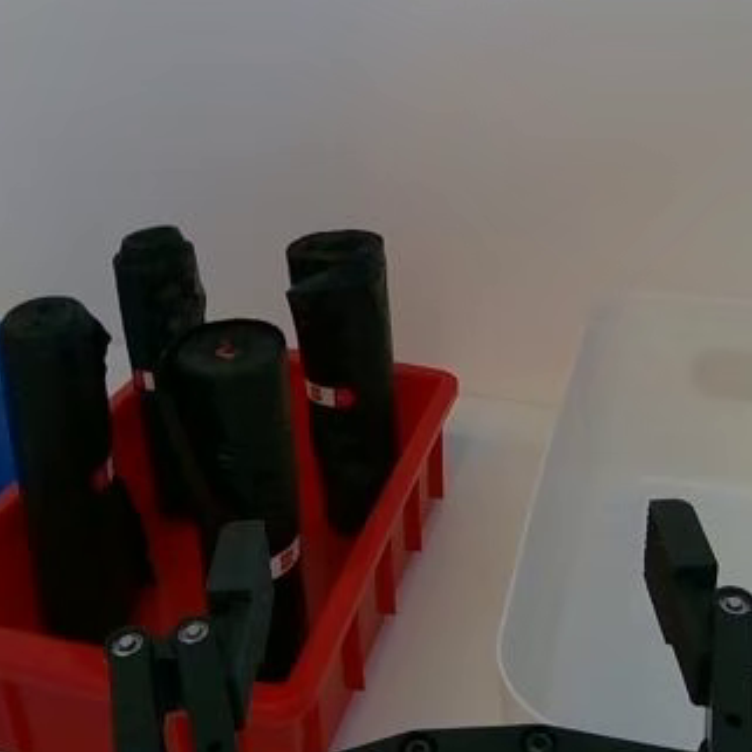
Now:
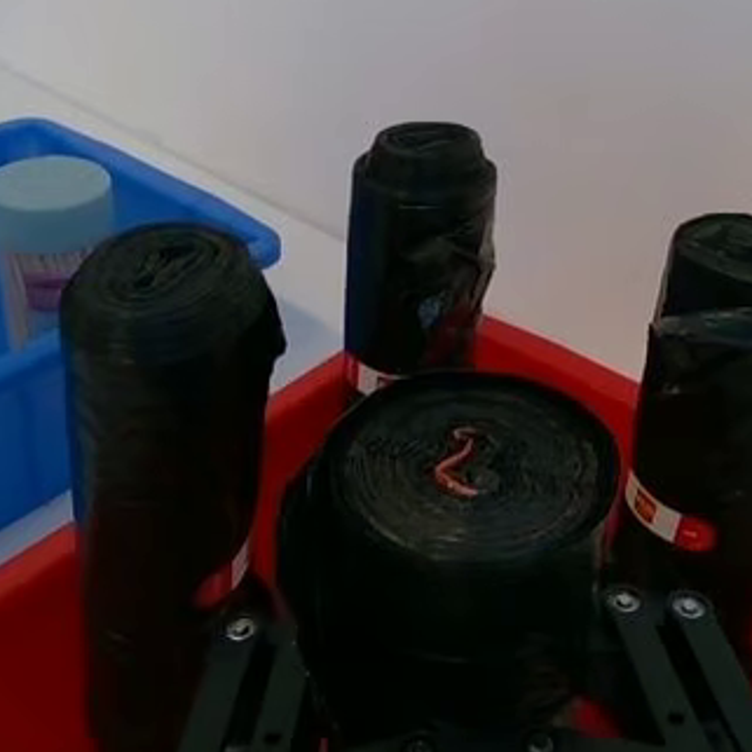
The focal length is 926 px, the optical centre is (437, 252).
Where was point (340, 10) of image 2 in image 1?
[61, 178]
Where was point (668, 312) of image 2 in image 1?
[292, 285]
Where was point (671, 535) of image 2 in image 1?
[332, 402]
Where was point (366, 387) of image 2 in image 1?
[149, 385]
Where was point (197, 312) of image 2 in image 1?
[68, 327]
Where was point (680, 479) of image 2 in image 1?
[326, 370]
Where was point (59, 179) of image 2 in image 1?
out of view
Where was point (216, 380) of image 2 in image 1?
[83, 358]
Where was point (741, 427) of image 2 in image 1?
[341, 330]
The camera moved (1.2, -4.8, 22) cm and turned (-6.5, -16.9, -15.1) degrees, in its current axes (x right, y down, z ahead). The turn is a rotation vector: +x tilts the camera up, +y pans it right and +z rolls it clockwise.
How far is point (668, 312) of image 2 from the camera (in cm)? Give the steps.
Match in image 1: (292, 285)
Lens distortion: small
Without the rotation = (292, 285) rotated by (6.5, 16.9, 15.1) degrees = (575, 177)
Disparity in y = 177 − 312 = -135 px
Pixels from centre = 177 − 252 = -75 px
Depth = (focal length × move down − pixels from centre × move ahead) / disparity = (926 × (-4.8) − (-75) × 22) / (-135) = (-4444.8 − (-1650)) / (-135) = -2794.8 / (-135) = 20.7 cm
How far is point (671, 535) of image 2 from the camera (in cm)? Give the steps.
Match in image 1: (332, 402)
Lens distortion: small
Without the rotation = (332, 402) rotated by (6.5, 16.9, 15.1) degrees = (582, 300)
Disparity in y = 300 − 535 = -235 px
Pixels from centre = 300 − 252 = 48 px
Depth = (focal length × move down − pixels from centre × move ahead) / disparity = (926 × (-4.8) − 48 × 22) / (-235) = (-4444.8 − 1056) / (-235) = -5500.8 / (-235) = 23.4 cm
